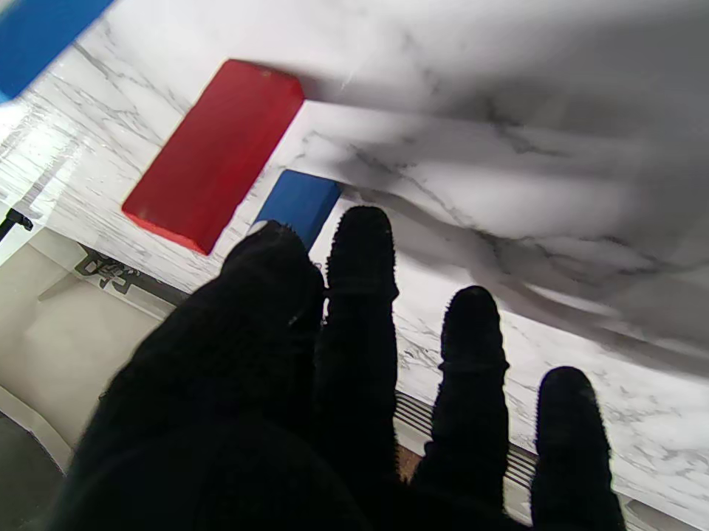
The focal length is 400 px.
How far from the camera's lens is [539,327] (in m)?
0.144

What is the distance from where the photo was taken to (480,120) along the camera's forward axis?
0.251 ft

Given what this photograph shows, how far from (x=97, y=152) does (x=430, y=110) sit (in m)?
0.205

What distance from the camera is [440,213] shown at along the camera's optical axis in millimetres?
110

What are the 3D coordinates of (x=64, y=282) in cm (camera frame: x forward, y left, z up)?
(83.8, 61.2, -3.5)

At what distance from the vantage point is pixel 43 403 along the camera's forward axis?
71.6 cm

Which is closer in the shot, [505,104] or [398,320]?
[505,104]

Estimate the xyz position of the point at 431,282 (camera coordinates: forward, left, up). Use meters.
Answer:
(0.154, -0.029, -0.007)

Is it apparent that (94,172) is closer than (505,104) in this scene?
No

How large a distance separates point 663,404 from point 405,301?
10.8cm

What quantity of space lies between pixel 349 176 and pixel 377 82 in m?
0.037

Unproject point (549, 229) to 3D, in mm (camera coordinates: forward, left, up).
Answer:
(94, -45, 8)

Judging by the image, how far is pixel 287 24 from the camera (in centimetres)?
7.8

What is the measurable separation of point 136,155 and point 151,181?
0.126m

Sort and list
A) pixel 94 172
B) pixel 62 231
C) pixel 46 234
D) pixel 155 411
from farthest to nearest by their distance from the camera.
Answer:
pixel 46 234 → pixel 62 231 → pixel 94 172 → pixel 155 411

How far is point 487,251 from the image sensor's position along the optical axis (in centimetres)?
11.6

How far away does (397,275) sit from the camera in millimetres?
164

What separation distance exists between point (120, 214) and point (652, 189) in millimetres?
369

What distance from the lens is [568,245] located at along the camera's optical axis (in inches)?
3.79

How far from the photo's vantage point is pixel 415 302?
0.182 m

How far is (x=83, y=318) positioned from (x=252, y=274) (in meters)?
0.890

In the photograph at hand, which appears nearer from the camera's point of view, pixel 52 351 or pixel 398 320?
pixel 398 320

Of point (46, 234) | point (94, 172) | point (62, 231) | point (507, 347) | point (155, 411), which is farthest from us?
point (46, 234)
